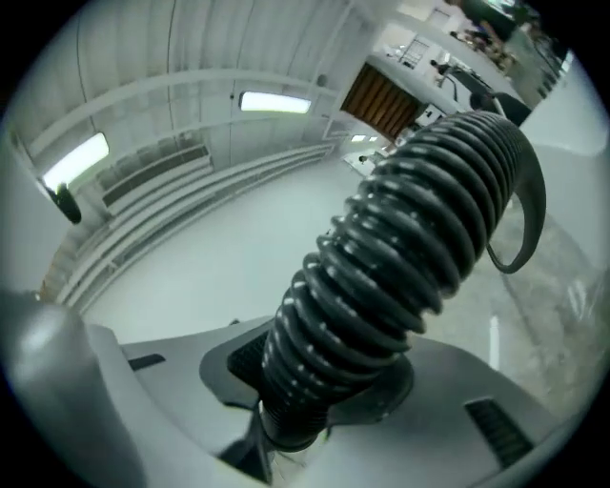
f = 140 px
Question: Say whether the ribbed hose at (x=409, y=257) sits closer to the lens than the spot at pixel (x=252, y=197) does. (yes/no)
Answer: yes

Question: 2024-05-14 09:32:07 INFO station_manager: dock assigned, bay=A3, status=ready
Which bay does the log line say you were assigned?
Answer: The log line says the assigned bay is A3.

Question: hey which is further back, the spot at pixel (x=318, y=209) or the spot at pixel (x=254, y=246)
Answer: the spot at pixel (x=318, y=209)

Question: Give me the depth of the spot at pixel (x=336, y=197). (in feet)
Answer: 9.7 ft

Question: camera to the spot at pixel (x=308, y=142) distance pls
(in feet)
Answer: 9.7 ft

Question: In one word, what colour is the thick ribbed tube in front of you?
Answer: Black

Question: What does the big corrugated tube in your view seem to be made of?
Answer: It seems to be made of flexible plastic or rubber.

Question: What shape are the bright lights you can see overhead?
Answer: Long rectangles

